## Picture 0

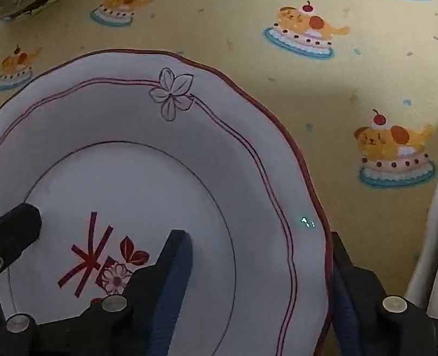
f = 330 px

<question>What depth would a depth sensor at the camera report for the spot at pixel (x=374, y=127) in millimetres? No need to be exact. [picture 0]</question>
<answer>about 134 mm</answer>
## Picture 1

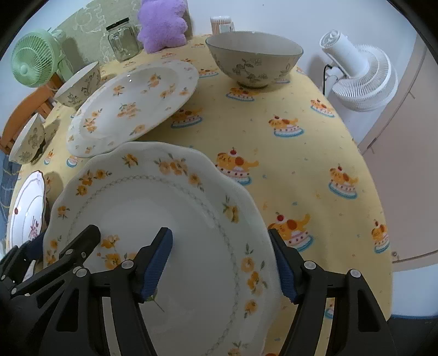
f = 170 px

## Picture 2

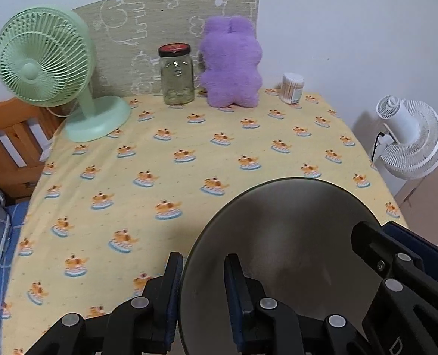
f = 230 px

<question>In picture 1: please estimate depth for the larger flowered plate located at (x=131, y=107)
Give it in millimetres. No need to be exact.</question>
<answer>about 203 mm</answer>
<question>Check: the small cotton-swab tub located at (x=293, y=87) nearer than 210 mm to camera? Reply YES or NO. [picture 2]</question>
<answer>NO</answer>
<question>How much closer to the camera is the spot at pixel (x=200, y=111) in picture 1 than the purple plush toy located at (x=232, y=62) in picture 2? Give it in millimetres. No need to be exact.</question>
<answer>263 mm</answer>
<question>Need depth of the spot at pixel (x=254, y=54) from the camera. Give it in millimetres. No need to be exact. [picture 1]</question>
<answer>about 126 mm</answer>
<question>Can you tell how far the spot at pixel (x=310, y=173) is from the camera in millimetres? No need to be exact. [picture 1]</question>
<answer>about 143 mm</answer>
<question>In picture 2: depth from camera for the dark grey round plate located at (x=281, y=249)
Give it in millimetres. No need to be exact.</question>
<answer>about 129 mm</answer>
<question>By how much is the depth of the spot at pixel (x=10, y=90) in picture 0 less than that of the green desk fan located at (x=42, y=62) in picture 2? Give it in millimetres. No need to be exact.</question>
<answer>68 mm</answer>
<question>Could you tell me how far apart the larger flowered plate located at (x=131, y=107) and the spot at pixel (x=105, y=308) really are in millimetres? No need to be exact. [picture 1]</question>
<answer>about 248 mm</answer>
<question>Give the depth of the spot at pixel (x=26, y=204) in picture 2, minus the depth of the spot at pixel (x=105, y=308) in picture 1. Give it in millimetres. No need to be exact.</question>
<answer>562 mm</answer>
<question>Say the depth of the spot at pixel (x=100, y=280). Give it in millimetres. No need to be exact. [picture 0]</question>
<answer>about 129 mm</answer>
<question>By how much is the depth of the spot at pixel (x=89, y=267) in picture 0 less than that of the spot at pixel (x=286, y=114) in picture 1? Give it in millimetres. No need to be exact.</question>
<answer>46 mm</answer>
